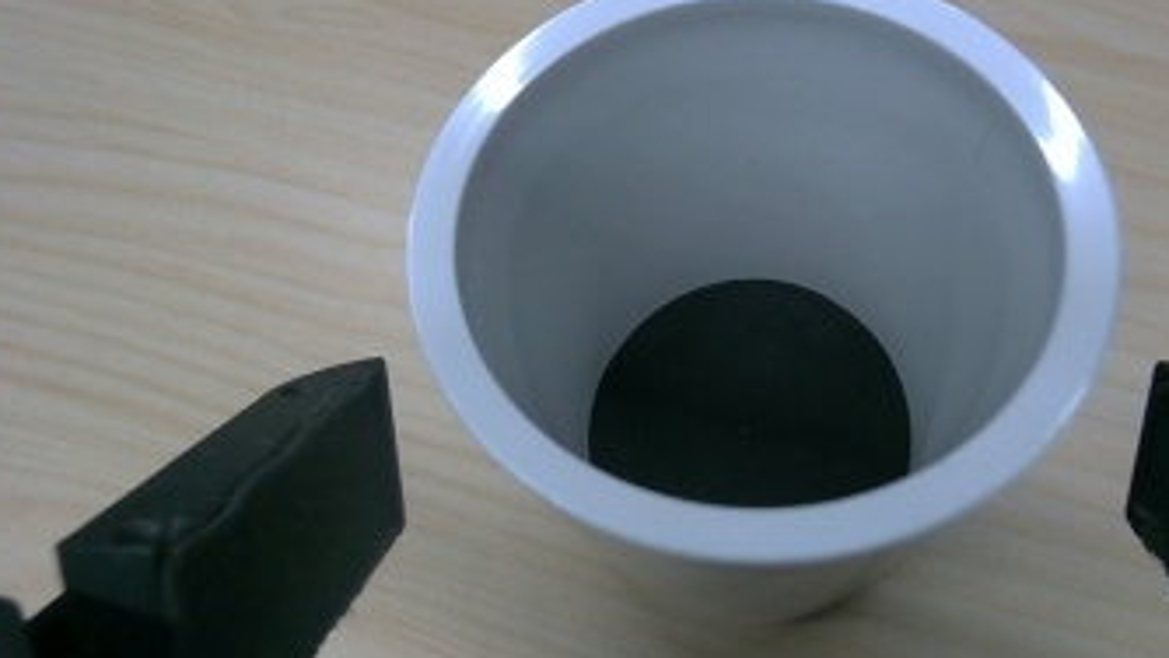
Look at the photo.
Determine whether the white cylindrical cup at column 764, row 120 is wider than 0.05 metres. Yes.
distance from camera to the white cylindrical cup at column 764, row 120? About 139 millimetres.
